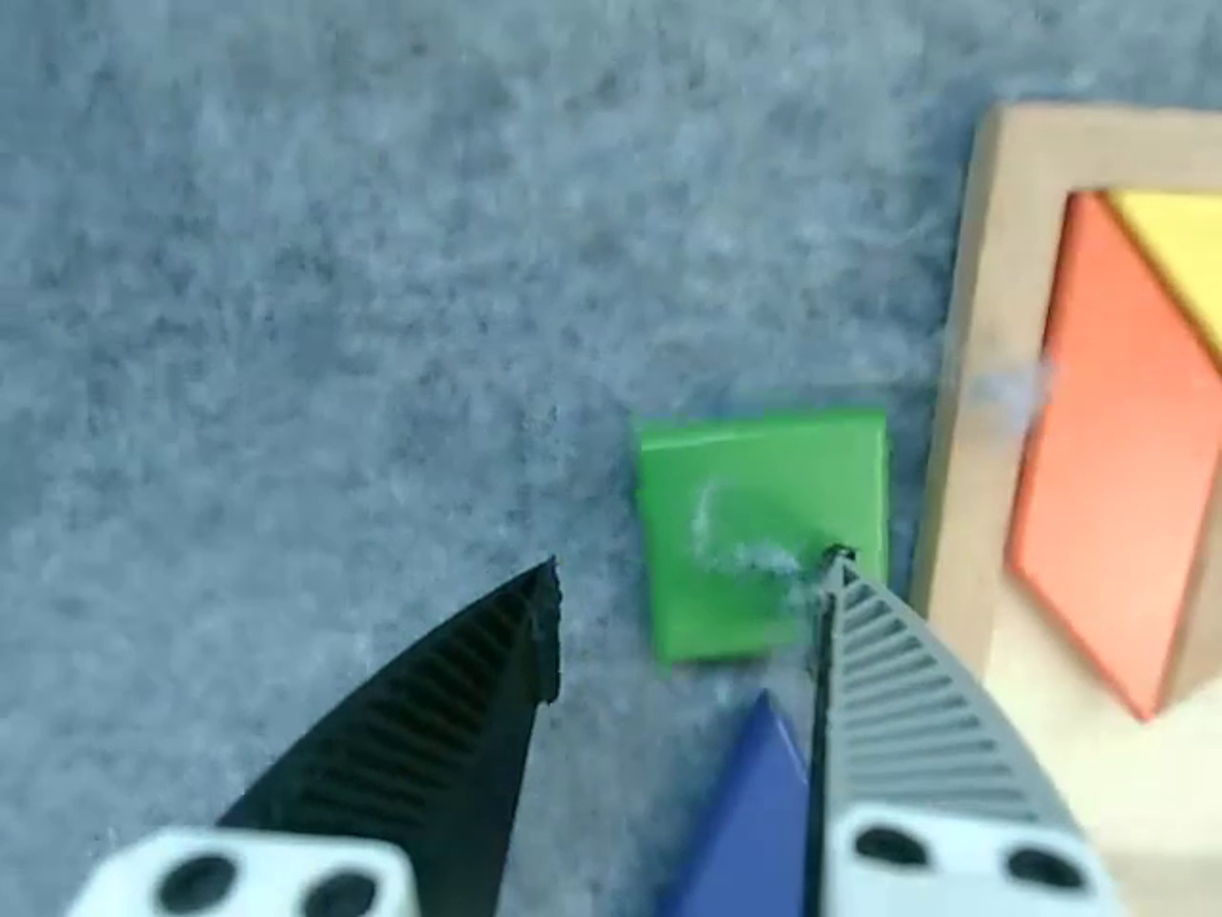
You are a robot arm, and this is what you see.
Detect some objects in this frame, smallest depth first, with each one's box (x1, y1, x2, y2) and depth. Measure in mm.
yellow puzzle block: [1109, 189, 1222, 357]; 108 mm
orange parallelogram block: [1008, 193, 1222, 718]; 116 mm
green square block: [638, 409, 888, 663]; 118 mm
wooden puzzle tray: [913, 103, 1222, 915]; 120 mm
blue triangle block: [659, 692, 810, 917]; 133 mm

